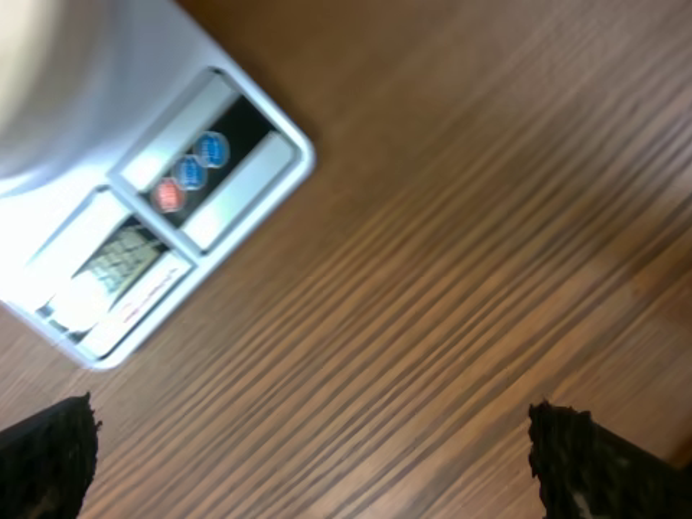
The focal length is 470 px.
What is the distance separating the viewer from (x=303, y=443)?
252 millimetres

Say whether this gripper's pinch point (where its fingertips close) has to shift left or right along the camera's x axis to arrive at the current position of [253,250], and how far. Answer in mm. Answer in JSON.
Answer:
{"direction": "left", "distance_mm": 42}

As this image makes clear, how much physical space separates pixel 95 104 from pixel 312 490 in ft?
0.728

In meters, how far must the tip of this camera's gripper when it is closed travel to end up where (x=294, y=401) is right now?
0.161

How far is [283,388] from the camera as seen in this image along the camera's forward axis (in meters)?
0.248

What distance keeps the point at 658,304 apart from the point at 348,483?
194 millimetres

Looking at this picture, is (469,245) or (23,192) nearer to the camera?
(23,192)

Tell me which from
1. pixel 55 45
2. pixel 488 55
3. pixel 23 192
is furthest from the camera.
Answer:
pixel 488 55

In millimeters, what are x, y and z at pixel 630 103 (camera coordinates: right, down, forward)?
(145, -80, 244)

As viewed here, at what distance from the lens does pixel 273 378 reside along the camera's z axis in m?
0.247

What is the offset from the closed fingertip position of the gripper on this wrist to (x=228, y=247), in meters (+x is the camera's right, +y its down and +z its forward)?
(-0.051, -0.040, 0.126)

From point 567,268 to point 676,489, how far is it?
203 mm

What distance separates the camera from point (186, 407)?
0.245 metres

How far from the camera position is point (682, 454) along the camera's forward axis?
0.269m

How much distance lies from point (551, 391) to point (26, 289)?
0.272 m

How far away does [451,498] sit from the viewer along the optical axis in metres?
0.262

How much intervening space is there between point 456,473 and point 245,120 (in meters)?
0.217

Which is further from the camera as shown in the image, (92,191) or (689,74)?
(689,74)

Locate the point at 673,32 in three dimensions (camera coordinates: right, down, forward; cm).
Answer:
(16.5, -11.4, 24.1)

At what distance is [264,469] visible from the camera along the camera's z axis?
0.252 metres

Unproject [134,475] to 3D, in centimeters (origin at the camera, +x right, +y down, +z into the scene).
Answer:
(-11.5, 11.7, 24.7)

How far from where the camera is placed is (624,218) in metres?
0.251

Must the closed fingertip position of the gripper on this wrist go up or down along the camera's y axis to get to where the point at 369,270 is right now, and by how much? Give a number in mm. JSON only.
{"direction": "up", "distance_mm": 28}

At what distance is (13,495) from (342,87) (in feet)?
0.685

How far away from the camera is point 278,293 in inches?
9.52

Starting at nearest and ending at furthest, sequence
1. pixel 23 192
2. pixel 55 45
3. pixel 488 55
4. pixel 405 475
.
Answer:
1. pixel 55 45
2. pixel 23 192
3. pixel 488 55
4. pixel 405 475
